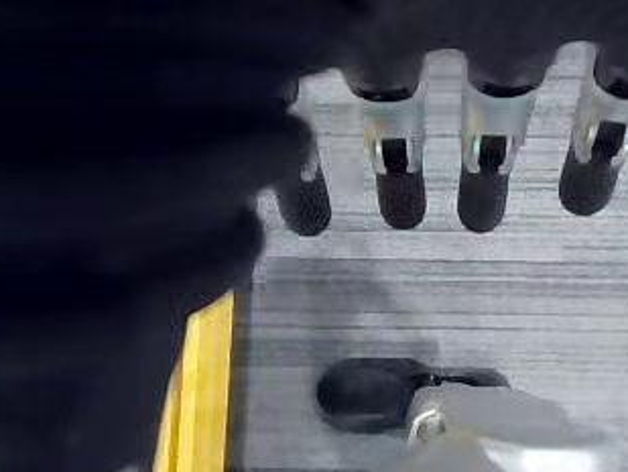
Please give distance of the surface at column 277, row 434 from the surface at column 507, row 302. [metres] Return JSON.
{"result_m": 0.251}
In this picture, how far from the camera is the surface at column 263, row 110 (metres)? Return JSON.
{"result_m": 0.064}
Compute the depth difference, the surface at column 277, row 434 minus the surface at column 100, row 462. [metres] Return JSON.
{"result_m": 0.539}
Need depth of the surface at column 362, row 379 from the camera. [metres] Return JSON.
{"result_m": 0.589}
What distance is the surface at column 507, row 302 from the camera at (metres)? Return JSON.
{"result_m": 0.584}
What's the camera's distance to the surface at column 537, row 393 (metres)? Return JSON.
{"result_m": 0.569}
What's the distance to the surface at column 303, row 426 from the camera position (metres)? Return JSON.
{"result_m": 0.599}
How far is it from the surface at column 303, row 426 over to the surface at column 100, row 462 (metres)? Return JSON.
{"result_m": 0.559}
